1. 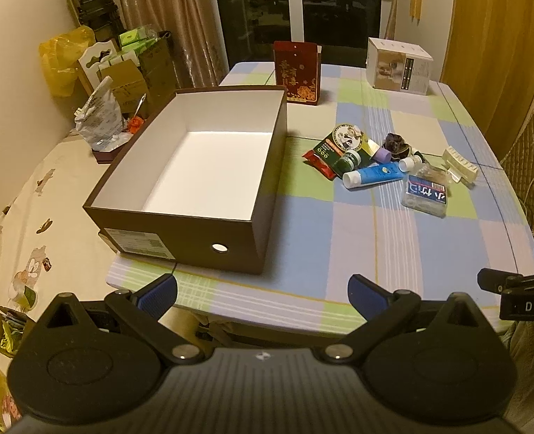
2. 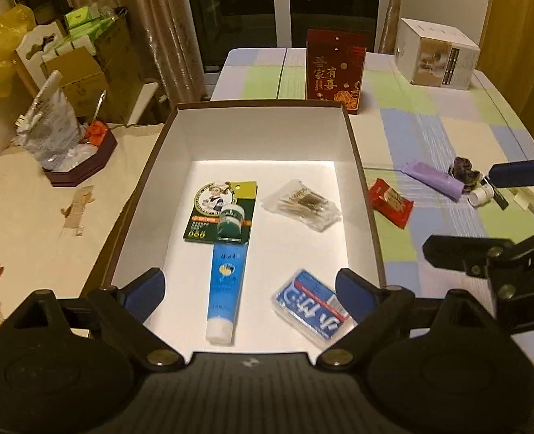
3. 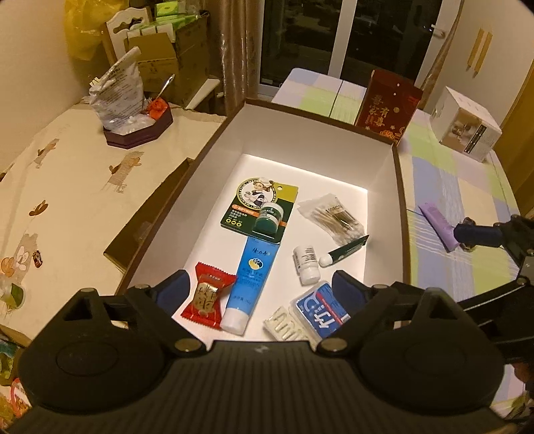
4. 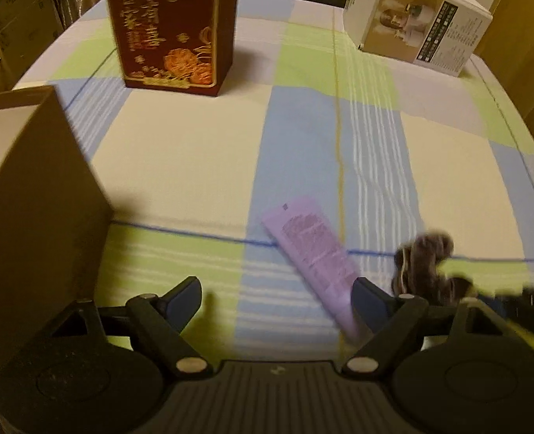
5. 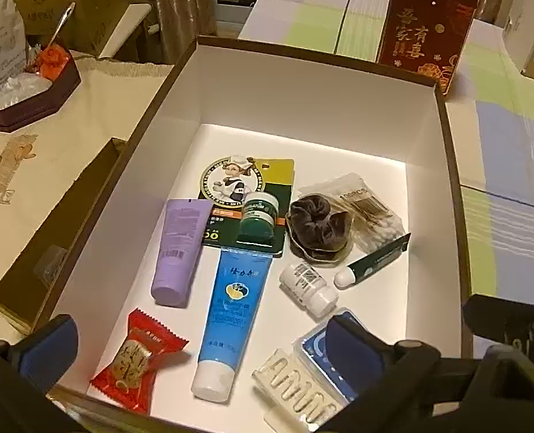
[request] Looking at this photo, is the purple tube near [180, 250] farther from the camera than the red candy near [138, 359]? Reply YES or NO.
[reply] YES
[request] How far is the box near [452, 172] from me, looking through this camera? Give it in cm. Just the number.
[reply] 31.5
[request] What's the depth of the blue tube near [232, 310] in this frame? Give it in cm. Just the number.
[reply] 33.4
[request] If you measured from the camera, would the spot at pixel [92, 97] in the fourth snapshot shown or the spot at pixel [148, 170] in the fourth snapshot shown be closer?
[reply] spot at pixel [148, 170] in the fourth snapshot shown
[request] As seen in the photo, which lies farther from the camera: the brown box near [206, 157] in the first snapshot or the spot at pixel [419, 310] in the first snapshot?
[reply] brown box near [206, 157] in the first snapshot
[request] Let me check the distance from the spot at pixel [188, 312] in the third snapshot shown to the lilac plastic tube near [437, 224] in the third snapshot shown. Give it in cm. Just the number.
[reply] 44.1
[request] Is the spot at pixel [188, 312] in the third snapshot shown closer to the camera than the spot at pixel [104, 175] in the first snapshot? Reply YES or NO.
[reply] YES
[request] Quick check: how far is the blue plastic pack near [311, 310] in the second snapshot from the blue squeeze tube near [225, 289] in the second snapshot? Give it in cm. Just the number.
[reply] 10.4
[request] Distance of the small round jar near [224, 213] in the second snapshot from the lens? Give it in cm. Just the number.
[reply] 39.0
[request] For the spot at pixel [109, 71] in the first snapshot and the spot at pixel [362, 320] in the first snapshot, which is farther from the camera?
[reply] spot at pixel [109, 71] in the first snapshot
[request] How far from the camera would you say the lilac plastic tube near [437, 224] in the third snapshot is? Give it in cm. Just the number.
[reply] 37.7
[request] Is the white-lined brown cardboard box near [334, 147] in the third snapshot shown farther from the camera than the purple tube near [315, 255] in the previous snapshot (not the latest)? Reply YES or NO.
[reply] YES
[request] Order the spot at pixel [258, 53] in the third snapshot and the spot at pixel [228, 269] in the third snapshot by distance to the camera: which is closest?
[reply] spot at pixel [228, 269] in the third snapshot
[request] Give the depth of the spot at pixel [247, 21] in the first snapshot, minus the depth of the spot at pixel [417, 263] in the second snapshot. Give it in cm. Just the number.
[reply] 134.8
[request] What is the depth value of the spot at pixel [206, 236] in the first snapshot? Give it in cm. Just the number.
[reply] 29.8
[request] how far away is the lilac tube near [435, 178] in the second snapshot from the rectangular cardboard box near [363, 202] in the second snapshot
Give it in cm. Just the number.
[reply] 22.8
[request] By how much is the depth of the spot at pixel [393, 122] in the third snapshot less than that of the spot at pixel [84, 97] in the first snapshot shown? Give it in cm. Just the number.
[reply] 78.5
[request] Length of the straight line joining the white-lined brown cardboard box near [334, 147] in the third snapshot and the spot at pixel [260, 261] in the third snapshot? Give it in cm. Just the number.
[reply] 21.5
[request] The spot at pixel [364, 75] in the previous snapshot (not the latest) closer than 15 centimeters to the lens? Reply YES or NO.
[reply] NO
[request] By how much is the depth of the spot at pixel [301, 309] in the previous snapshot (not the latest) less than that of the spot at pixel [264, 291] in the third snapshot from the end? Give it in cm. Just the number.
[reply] 12.2
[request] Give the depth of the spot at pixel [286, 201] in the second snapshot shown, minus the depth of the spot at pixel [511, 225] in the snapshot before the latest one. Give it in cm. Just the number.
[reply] 17.8
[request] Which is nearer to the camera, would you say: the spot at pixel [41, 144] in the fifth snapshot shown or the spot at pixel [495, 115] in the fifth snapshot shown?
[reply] spot at pixel [495, 115] in the fifth snapshot shown
